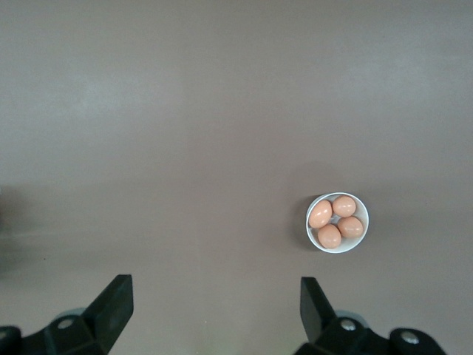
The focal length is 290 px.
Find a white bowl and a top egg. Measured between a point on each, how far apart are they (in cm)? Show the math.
White bowl: pixel (349, 243), depth: about 54.6 cm
Top egg: pixel (344, 205), depth: about 53.1 cm
Offset across the image: about 7.7 cm
Depth offset = 54.6 - 53.1 = 1.5 cm
Total distance = sqrt(offset across the image^2 + depth offset^2) = sqrt(7.7^2 + 1.5^2) = 7.8 cm
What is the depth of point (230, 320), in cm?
61.8
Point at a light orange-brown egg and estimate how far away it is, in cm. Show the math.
Pixel: (350, 227)
Opposite edges: (339, 229), (362, 225)
Size in pixels = sqrt((362 - 339)^2 + (229 - 225)^2) = 23 px
True size: about 4.2 cm
Distance = focal length * true size / size in pixels = 290 * 4.2 / 23 = 53.0 cm
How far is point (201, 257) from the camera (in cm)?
59.3
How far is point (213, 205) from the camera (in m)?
0.574
